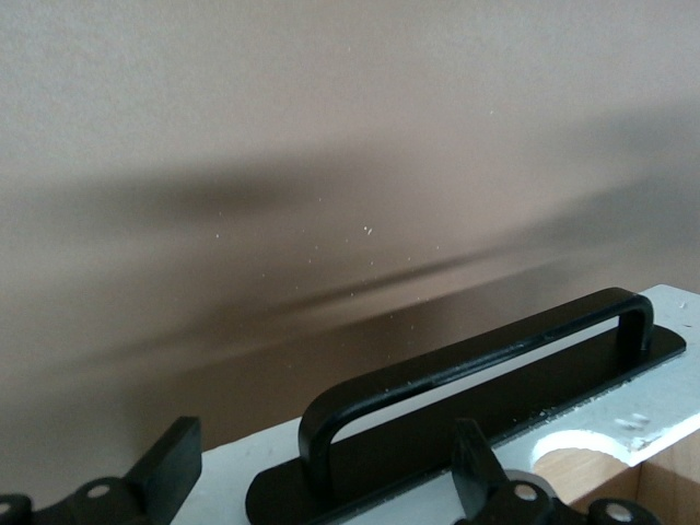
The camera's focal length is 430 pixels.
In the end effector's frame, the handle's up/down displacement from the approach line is 1.8 cm up.
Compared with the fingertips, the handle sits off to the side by 1.6 cm right.
